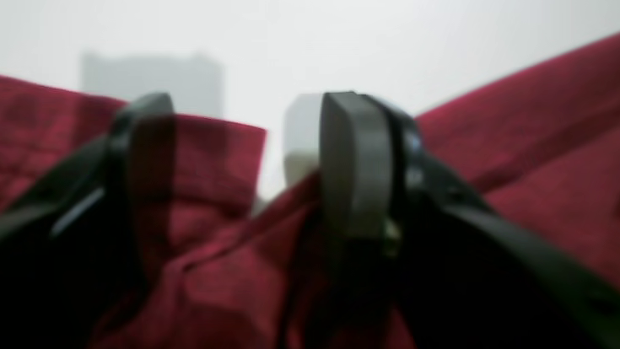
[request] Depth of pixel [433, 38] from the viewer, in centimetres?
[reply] In camera coordinates, pixel [433, 38] has a depth of 14.3 centimetres.
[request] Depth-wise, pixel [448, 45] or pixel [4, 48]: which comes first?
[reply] Between pixel [4, 48] and pixel [448, 45], the nearer to the camera turns out to be pixel [4, 48].
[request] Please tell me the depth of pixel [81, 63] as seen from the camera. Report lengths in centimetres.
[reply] Measured from the camera, pixel [81, 63] is 12.4 centimetres away.
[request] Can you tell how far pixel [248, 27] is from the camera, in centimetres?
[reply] Pixel [248, 27] appears at a camera distance of 13.4 centimetres.
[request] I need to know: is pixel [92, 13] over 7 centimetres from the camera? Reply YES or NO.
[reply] YES
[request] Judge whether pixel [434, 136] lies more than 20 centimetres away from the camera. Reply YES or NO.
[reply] NO
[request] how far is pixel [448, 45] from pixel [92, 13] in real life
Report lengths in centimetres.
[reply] Taking depth into account, pixel [92, 13] and pixel [448, 45] are 10.7 centimetres apart.
